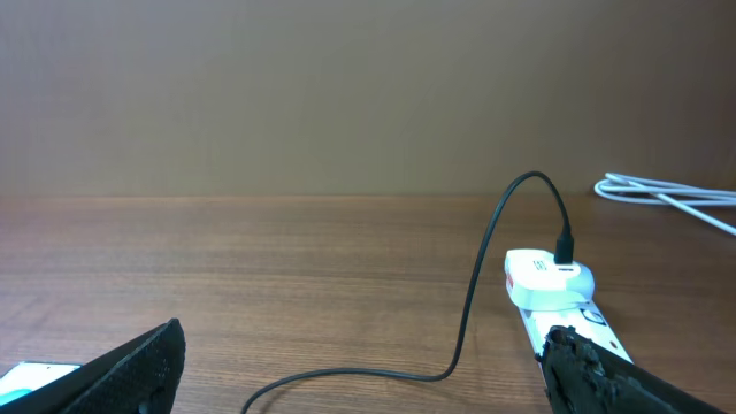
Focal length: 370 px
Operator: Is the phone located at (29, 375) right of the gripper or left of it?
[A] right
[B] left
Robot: B
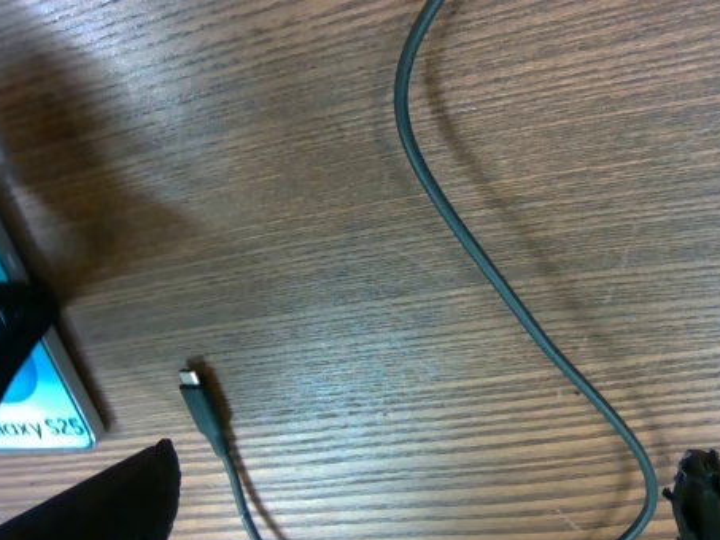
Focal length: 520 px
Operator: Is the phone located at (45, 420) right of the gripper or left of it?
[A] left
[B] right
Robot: A
